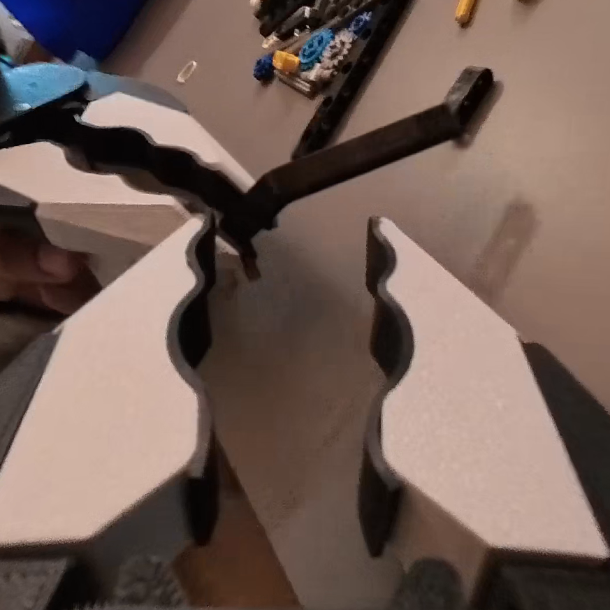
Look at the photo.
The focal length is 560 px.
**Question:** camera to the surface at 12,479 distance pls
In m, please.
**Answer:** About 0.070 m.

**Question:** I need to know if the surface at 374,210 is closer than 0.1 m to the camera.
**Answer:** No.

